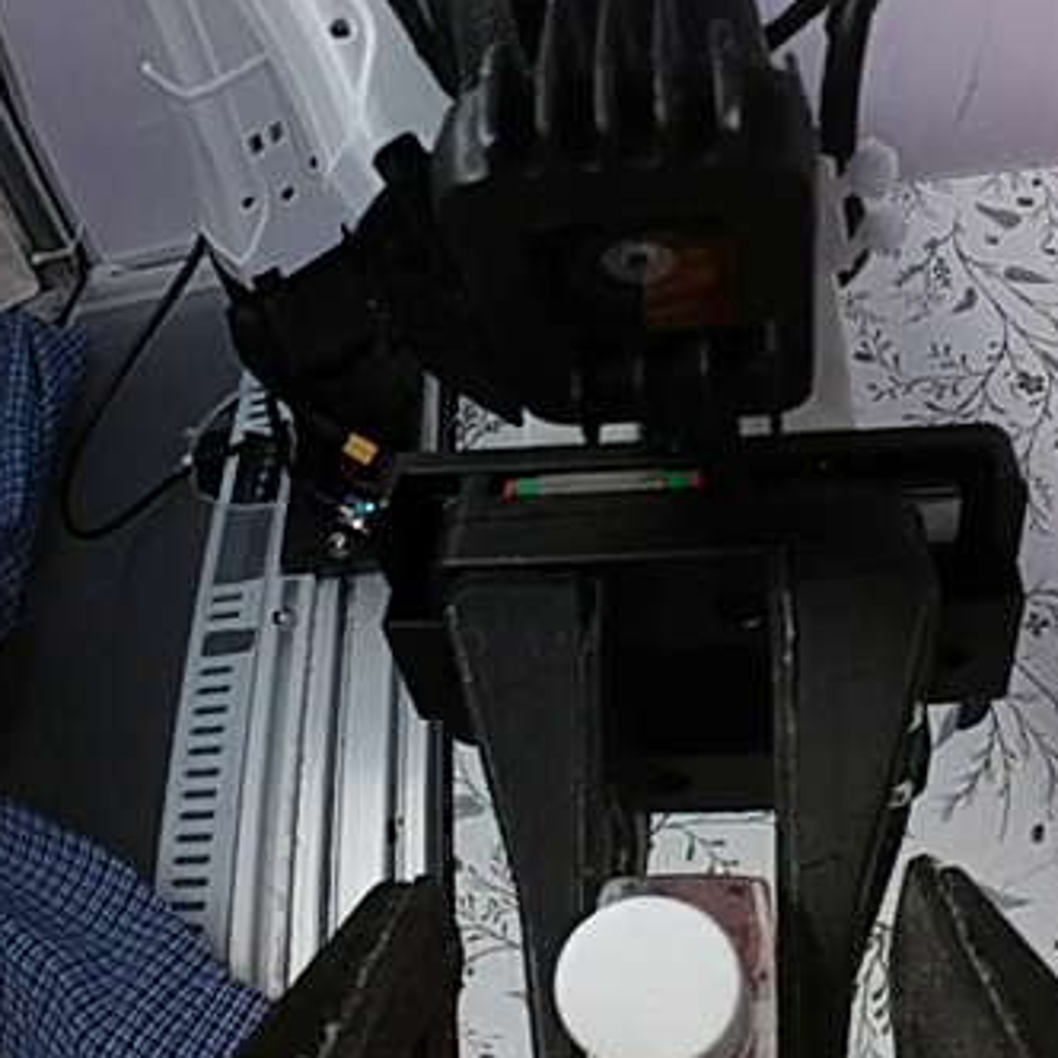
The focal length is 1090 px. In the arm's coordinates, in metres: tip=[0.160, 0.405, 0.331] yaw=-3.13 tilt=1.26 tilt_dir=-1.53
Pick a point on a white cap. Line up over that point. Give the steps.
White cap: pixel (651, 979)
Going straight down, the gripper lands at: (665, 925)
Error right in the picture ≈ 0.000 m
Error up in the picture ≈ -0.009 m
Picture right, in the arm's axes = (cos(yaw), sin(yaw)) = (cos(-3.13), sin(-3.13)) = (-1.000, -0.012)
Picture up, in the arm's axes = (-sin(yaw), cos(yaw)) = (0.012, -1.000)
Move = error right * picture right + error up * picture up = 0.000 * (-1.000, -0.012) + (-0.009) * (0.012, -1.000) = (0.000, 0.009) m
Target = tip + move = (0.160, 0.405) + (0.000, 0.009) = (0.160, 0.414) m
Length of the move = sqrt(0.000^2 + 0.009^2) = 0.009 m
Lined up before moving (within 0.02 m)? 0.009 < 0.02, so yes
